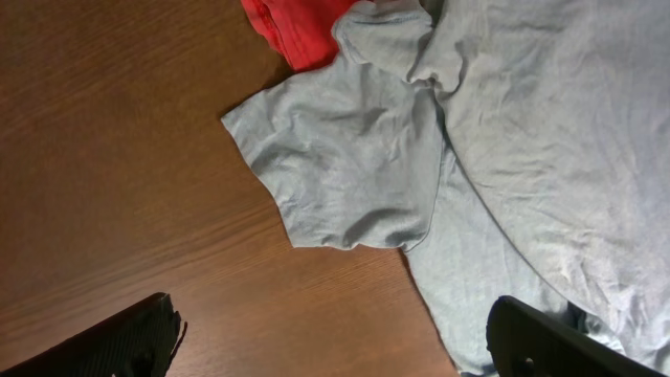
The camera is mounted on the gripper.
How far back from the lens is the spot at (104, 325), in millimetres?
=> 71
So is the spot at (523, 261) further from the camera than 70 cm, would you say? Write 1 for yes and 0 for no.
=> 0
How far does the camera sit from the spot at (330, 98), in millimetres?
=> 284
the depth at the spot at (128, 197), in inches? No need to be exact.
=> 12
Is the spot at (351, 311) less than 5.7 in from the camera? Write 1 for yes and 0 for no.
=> 0
